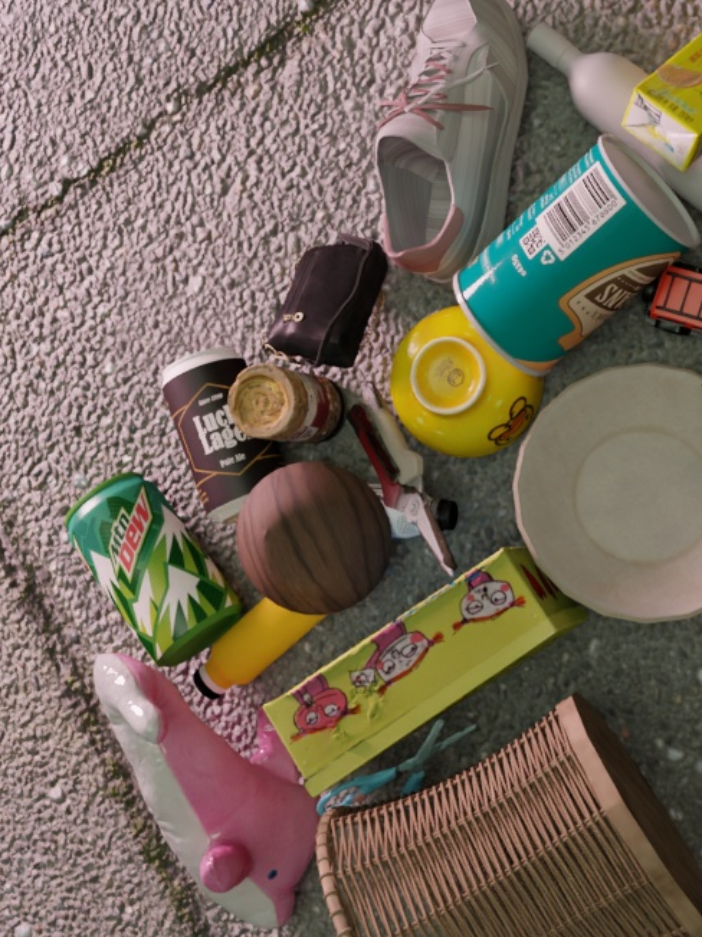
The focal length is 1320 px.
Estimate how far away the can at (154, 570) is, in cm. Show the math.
Opposite edges: (96, 487), (208, 647)
Physical size parallel to the image plane ~ 15.7 cm
Size in the image = sqrt((208 - 96)**2 + (647 - 487)**2) = 195 px
Distance = focal length * physical size / size in the image = 1320 * 15.7 / 195 = 106.3 cm
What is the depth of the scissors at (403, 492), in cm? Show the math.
Opposite edges: (347, 410), (458, 566)
Physical size parallel to the image plane ~ 14.2 cm
Size in the image = sqrt((458 - 347)**2 + (566 - 410)**2) = 191 px
Distance = focal length * physical size / size in the image = 1320 * 14.2 / 191 = 98.1 cm
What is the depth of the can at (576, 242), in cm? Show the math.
Opposite edges: (491, 344), (661, 180)
Physical size parallel to the image plane ~ 16.7 cm
Size in the image = sqrt((661 - 491)**2 + (344 - 180)**2) = 236 px
Distance = focal length * physical size / size in the image = 1320 * 16.7 / 236 = 93.4 cm
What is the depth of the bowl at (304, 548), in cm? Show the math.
Opposite edges: (235, 538), (391, 538)
Physical size parallel to the image plane ~ 11.7 cm
Size in the image = 391 - 235 = 156 px
Distance = focal length * physical size / size in the image = 1320 * 11.7 / 156 = 99.0 cm
